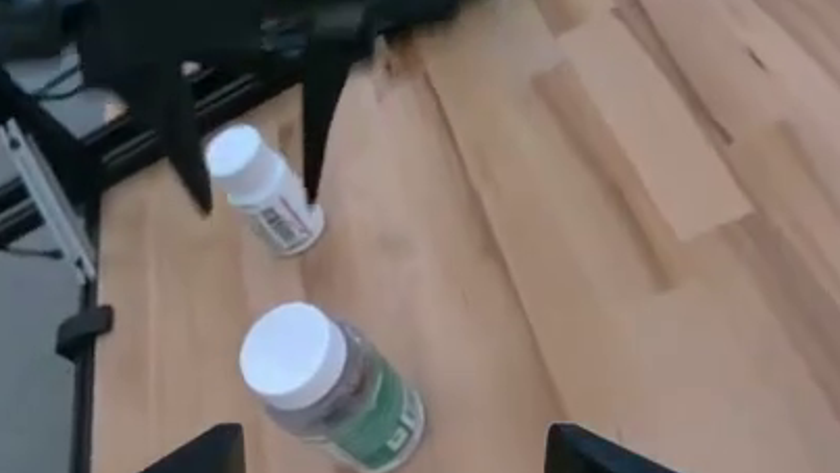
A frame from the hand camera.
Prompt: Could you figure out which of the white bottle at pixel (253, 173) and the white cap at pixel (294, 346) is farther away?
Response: the white bottle

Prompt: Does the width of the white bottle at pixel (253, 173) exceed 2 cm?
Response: yes

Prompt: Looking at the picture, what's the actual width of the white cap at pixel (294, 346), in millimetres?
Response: 49 mm

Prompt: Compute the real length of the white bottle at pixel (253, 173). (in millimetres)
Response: 104 mm

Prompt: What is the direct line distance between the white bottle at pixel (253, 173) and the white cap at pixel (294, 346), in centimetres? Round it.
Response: 17 cm

